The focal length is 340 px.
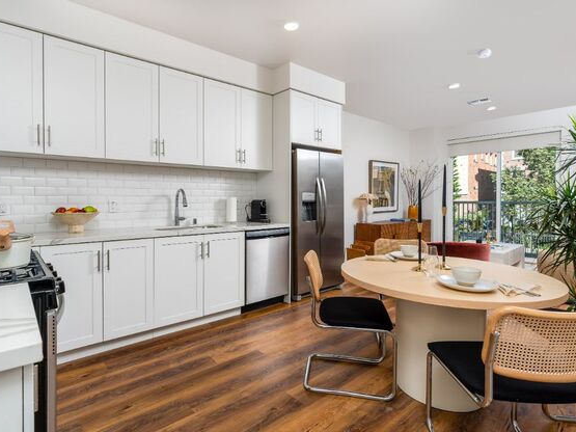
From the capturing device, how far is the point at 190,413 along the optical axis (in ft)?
6.02

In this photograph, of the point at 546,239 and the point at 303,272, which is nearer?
the point at 546,239

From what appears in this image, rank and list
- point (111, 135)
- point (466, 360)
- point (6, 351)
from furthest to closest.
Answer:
point (111, 135)
point (466, 360)
point (6, 351)

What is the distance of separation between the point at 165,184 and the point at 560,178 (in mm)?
5496

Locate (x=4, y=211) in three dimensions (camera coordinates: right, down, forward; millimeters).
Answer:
(-2147, -36, 2505)

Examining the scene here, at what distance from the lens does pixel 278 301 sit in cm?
384

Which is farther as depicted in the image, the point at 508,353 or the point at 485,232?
the point at 485,232

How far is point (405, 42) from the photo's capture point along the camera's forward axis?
3.20 m

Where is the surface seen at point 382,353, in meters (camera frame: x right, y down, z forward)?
(0.68, 1.00, 2.52)

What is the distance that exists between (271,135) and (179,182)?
1180 mm

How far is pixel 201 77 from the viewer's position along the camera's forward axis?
331 cm

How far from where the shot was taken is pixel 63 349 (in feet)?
7.58

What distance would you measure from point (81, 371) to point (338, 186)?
10.3 feet

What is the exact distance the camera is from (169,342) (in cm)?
275

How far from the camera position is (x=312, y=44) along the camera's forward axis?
324cm

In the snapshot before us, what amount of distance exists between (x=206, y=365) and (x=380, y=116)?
16.1 feet

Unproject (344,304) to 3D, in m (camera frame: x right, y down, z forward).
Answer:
(0.37, 0.60, 2.32)

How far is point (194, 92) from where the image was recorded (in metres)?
3.26

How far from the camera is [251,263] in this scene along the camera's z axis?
136 inches

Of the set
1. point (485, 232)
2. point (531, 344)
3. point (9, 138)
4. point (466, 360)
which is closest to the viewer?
point (531, 344)

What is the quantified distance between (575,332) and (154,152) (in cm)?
298

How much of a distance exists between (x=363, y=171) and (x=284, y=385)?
4342 millimetres

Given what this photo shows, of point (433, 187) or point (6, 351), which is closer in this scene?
point (6, 351)
